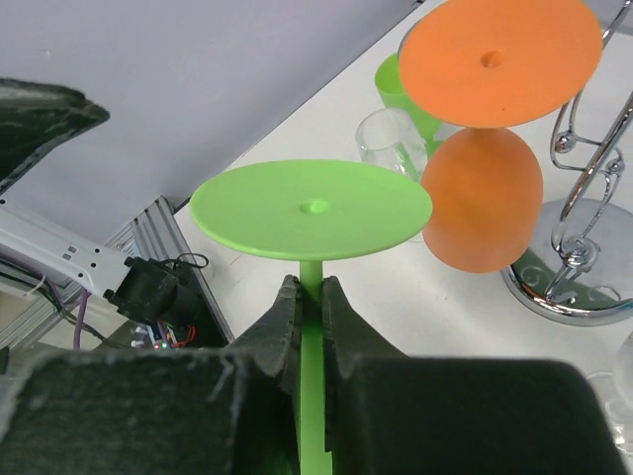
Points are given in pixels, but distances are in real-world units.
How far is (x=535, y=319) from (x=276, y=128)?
0.567 m

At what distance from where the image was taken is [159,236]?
74.4 centimetres

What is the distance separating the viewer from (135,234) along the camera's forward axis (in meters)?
0.781

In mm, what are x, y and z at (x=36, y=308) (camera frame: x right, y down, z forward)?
(-606, 146, 818)

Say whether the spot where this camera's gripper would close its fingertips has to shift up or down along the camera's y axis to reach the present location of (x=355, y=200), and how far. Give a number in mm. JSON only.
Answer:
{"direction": "up", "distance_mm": 31}

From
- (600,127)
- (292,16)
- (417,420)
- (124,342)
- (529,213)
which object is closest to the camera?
(417,420)

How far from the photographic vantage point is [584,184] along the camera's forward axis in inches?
11.65

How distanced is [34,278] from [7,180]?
2.531 ft

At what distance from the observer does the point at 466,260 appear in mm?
270

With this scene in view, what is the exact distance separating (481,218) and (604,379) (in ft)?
0.847

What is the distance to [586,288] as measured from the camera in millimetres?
386

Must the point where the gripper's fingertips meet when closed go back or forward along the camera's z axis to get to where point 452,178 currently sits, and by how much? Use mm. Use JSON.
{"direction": "forward", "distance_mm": 80}

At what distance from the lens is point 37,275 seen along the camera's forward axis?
757 millimetres

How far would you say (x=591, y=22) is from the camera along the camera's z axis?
0.146m

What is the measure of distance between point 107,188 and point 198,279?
0.959 ft

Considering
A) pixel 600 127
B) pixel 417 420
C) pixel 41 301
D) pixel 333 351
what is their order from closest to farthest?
pixel 417 420
pixel 333 351
pixel 600 127
pixel 41 301

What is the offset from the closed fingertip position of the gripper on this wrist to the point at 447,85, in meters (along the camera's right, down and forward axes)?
(0.055, -0.082, 0.009)

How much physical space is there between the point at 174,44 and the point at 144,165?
0.775ft

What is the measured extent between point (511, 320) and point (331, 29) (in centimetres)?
66.9

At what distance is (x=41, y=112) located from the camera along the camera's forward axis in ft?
0.324

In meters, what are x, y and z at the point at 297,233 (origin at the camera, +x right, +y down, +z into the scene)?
(-0.006, -0.002, 0.109)

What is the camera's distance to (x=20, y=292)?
0.745 metres

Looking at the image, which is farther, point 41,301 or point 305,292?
point 41,301

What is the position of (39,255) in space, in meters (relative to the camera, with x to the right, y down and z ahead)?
(-0.328, 0.018, 0.447)

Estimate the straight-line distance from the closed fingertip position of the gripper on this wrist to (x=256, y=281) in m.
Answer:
0.451

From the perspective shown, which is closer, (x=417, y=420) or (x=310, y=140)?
(x=417, y=420)
